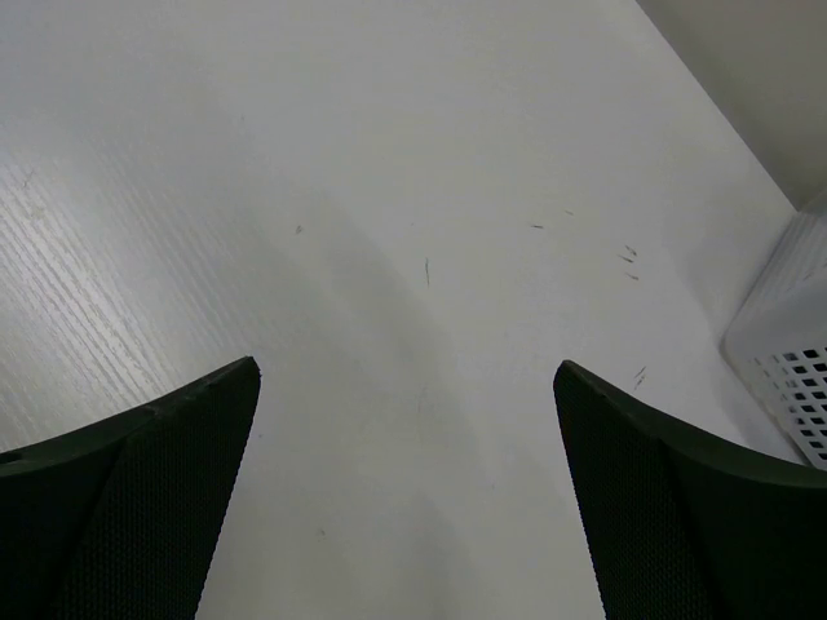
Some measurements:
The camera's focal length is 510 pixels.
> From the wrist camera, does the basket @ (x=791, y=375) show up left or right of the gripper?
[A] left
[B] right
B
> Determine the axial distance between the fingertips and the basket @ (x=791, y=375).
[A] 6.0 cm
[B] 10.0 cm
B
